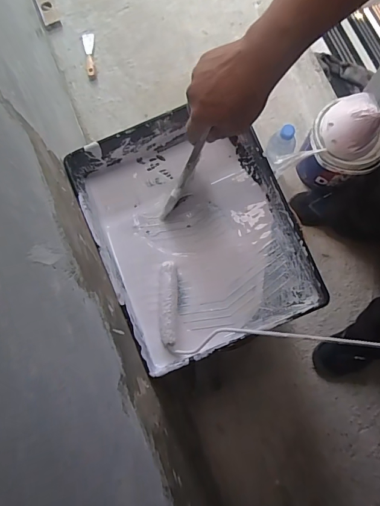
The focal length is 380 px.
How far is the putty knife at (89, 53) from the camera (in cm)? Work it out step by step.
Opposite edges: (87, 32), (90, 80)
Actual size across the line of sight ≈ 15.2 cm
Size in the image = √((90 - 87)² + (80 - 32)²) = 48 px
Depth = focal length × actual size / size in the image = 380 × 15.2 / 48 = 120.3 cm
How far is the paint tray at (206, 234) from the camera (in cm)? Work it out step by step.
Opposite edges: (142, 122), (235, 344)
Actual size across the line of sight ≈ 36.7 cm
Size in the image = √((235 - 142)² + (344 - 122)²) = 241 px
Depth = focal length × actual size / size in the image = 380 × 36.7 / 241 = 57.9 cm
